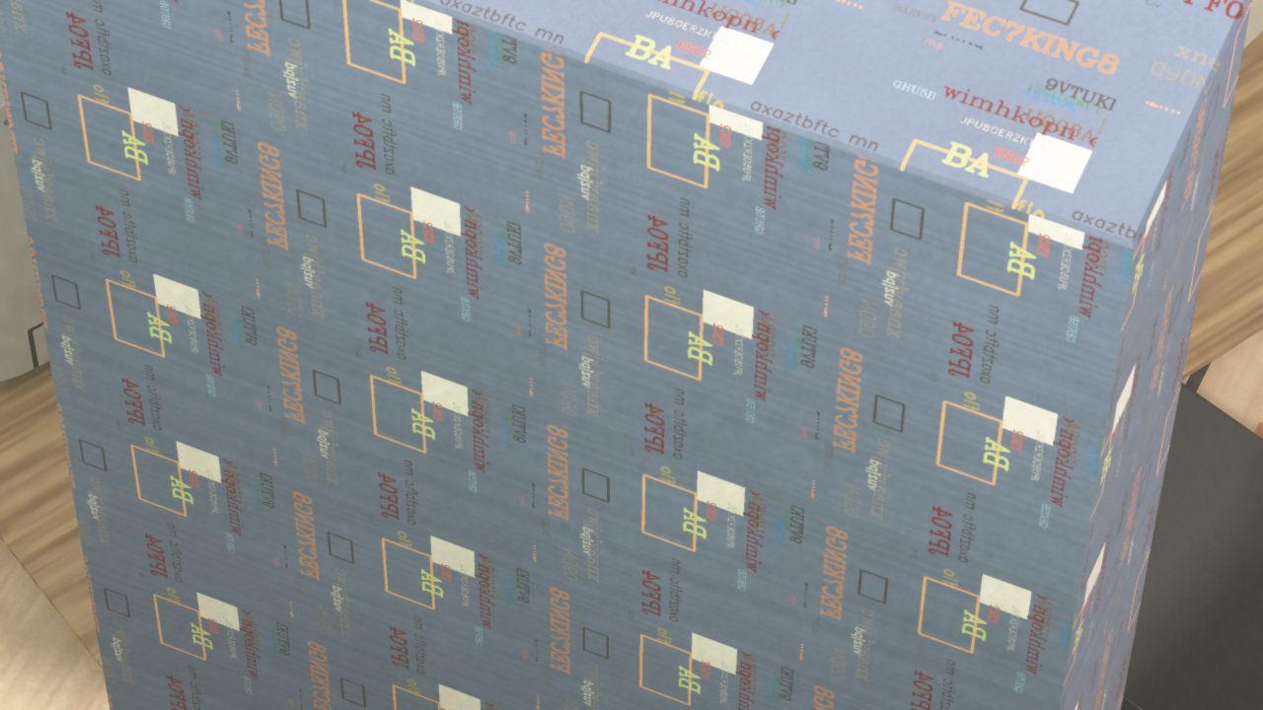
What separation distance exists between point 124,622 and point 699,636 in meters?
0.14

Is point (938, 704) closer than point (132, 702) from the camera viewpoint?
Yes

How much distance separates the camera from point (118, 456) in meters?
0.81

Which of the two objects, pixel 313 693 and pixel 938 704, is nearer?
pixel 938 704

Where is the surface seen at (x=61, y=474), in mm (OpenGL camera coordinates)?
(-123, -26, -955)

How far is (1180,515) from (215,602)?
22.1 cm

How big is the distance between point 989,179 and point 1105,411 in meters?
0.05

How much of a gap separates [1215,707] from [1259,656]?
0.053ft

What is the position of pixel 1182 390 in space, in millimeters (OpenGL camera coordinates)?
(119, -8, -960)

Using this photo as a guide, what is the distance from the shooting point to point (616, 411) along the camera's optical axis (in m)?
0.73

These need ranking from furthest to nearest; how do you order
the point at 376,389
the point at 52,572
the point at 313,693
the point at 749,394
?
the point at 52,572 > the point at 313,693 > the point at 376,389 > the point at 749,394

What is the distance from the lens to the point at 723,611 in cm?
76.5

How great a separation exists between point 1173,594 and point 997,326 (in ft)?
0.90

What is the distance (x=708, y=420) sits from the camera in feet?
2.36

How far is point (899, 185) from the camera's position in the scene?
2.136 ft

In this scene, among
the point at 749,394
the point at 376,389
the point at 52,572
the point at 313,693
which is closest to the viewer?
the point at 749,394

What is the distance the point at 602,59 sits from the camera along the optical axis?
659 mm

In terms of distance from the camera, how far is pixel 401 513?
2.572 feet

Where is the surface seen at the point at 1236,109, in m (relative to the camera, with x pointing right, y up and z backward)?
(0.139, 0.056, -1.016)

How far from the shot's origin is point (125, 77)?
71.3cm

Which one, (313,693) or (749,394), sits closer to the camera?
(749,394)

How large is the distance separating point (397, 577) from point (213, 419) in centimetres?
4.6

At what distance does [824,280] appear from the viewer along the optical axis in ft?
2.22
